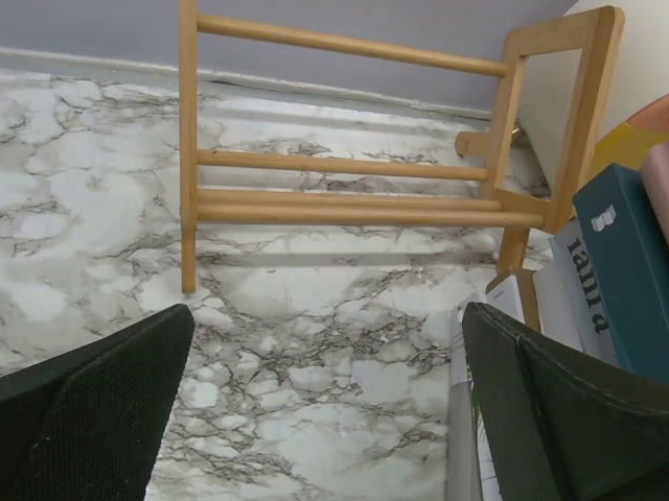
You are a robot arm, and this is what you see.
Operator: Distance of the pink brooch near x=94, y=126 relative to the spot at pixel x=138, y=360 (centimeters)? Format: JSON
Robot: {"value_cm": null}
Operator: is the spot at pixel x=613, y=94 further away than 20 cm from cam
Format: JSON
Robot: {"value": true}
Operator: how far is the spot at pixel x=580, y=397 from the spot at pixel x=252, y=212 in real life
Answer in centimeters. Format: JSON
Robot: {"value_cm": 30.9}
